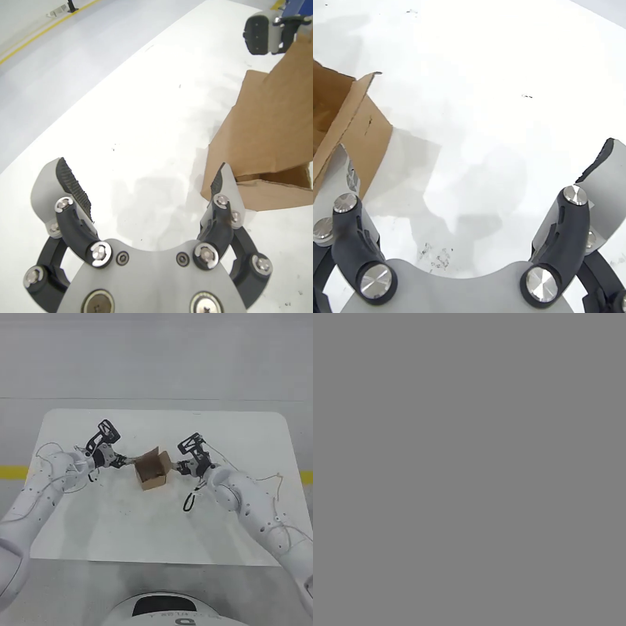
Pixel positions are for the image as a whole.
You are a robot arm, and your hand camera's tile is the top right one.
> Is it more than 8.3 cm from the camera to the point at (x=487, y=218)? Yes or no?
yes
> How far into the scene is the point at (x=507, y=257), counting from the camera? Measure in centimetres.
18.5 cm
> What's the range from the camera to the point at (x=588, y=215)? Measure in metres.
0.073 m
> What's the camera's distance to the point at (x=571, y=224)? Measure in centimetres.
7.2 cm
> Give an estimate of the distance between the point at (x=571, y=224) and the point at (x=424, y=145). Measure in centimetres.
16.2 cm
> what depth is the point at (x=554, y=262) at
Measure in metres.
0.066 m
